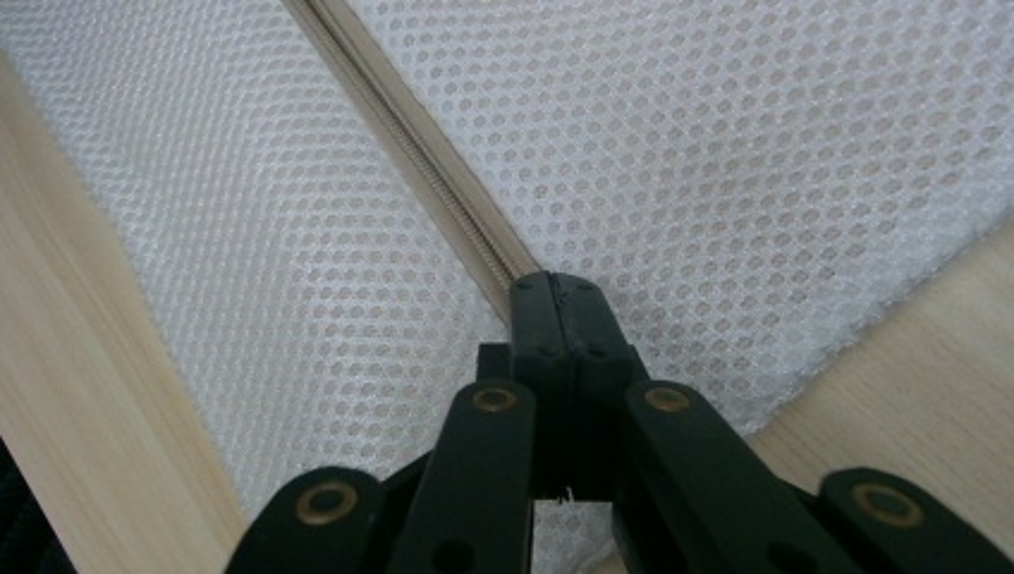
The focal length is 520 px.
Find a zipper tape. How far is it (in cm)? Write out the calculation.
Pixel: (407, 132)
Edges: (394, 161), (439, 130)
Size in the image = √((439 − 394)² + (161 − 130)²) = 55 px
True size ≈ 1.4 cm
Depth = focal length × true size ÷ size in the image = 520 × 1.4 ÷ 55 = 13.2 cm
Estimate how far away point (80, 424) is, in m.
0.145
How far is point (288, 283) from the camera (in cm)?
13.0
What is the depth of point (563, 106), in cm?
11.9
